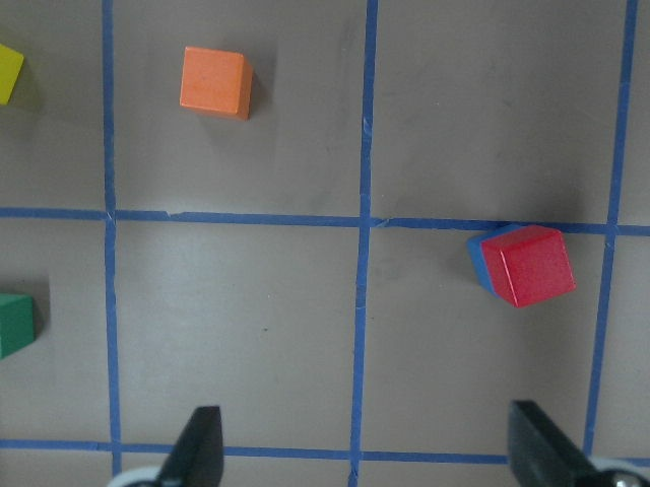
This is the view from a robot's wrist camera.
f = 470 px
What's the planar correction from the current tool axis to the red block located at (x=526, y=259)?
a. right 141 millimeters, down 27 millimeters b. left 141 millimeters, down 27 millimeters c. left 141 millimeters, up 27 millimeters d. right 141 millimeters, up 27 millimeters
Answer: d
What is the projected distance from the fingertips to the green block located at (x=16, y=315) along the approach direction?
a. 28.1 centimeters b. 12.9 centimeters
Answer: a
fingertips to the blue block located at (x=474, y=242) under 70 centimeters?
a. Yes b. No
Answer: a
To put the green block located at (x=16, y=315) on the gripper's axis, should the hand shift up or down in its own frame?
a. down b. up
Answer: a
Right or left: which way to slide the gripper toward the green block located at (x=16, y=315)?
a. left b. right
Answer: a
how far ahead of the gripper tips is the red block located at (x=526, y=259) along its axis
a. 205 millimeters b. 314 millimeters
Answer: a
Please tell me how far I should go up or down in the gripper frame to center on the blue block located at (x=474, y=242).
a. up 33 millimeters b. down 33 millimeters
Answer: a
